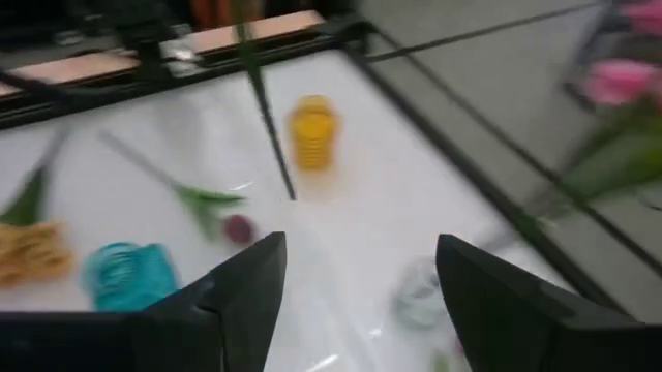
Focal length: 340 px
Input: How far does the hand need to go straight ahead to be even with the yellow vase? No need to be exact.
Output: Approximately 14 inches
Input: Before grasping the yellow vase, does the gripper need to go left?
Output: Yes
